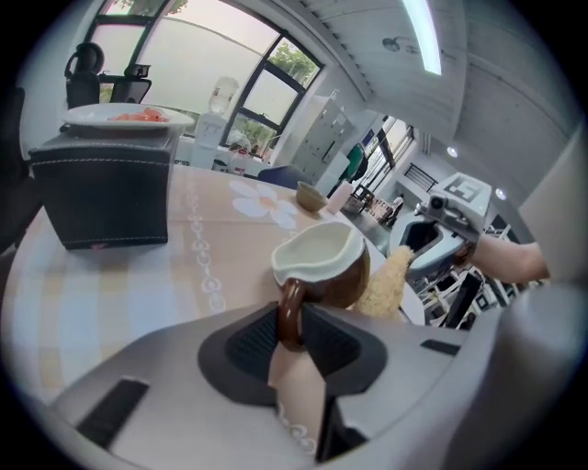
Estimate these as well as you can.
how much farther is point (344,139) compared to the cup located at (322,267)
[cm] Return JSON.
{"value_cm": 206.2}

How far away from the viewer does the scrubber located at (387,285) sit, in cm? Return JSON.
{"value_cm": 10.5}

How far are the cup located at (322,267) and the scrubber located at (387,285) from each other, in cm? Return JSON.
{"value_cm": 6.2}

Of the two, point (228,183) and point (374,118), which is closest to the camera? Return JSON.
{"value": "point (228,183)"}

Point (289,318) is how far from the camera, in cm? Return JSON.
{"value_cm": 9.7}

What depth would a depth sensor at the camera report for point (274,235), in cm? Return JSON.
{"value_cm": 23.2}

